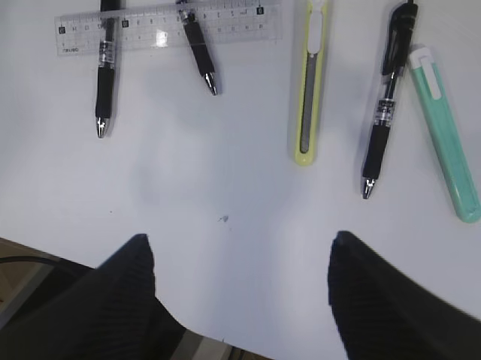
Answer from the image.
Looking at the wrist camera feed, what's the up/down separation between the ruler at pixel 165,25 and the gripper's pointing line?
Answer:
2.1 in up.
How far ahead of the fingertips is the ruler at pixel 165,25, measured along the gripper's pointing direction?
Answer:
Around 7.6 in.
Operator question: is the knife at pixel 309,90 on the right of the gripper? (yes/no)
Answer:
Yes.
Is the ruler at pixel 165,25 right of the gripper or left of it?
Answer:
Left.
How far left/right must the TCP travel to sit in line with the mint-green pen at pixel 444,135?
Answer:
5.7 in right.
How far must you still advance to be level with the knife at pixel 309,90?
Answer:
Around 6.4 in.
